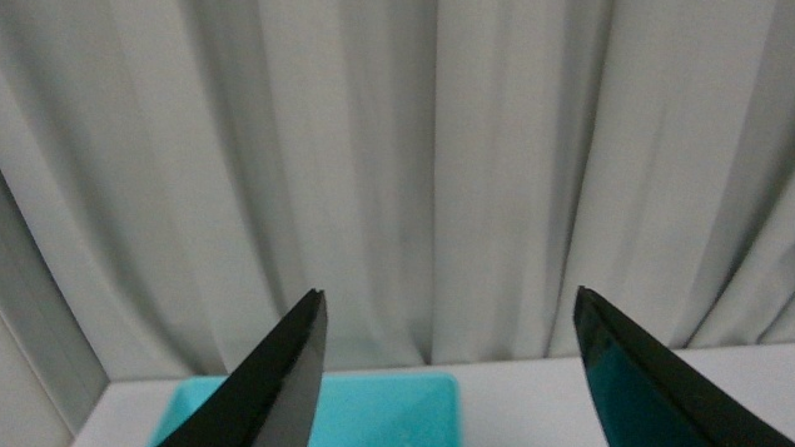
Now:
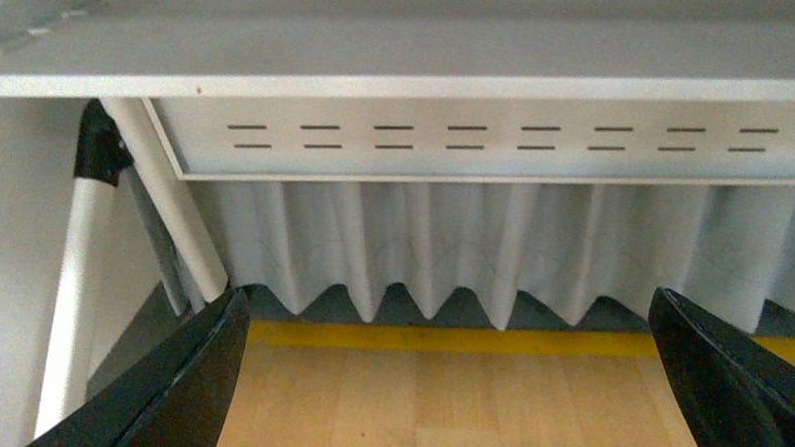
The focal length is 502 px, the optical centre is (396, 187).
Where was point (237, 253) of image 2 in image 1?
hidden
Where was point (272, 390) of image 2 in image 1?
out of view
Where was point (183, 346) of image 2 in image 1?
on the gripper
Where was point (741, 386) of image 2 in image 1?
on the gripper
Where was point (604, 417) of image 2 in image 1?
out of view
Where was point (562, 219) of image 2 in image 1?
hidden
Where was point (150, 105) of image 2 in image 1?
hidden
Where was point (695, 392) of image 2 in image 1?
on the gripper
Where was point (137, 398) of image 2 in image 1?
on the gripper
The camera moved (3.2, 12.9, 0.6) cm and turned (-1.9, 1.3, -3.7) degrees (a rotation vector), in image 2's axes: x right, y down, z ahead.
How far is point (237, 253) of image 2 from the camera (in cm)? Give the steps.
In image 1: hidden, so can't triangulate
Depth ≈ 77.1 cm
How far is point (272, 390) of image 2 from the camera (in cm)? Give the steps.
In image 1: out of view, so can't triangulate
Depth ≈ 75.2 cm
